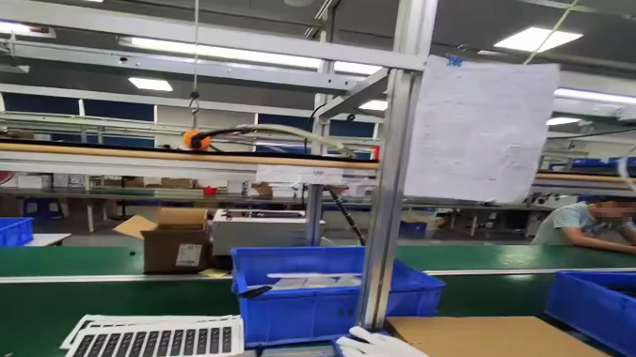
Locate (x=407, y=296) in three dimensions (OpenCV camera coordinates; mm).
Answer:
(205, 363, 676)

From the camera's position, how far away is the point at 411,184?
20.15 inches

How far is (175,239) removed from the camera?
958 mm

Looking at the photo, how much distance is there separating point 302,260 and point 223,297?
39.0cm

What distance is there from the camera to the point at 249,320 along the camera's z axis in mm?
565

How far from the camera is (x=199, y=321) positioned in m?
0.587

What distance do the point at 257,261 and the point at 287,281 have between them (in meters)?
0.127

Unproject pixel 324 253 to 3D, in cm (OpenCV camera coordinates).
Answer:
(2.2, 33.3, 96.9)

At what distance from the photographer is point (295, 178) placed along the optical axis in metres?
0.533

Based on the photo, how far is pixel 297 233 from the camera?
3.506 ft

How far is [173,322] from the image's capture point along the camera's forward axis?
0.575 metres

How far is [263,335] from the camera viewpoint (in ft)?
1.877

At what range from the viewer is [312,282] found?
2.871 feet

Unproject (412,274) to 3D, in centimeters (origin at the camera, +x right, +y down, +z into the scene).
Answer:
(24.7, 33.7, 78.4)
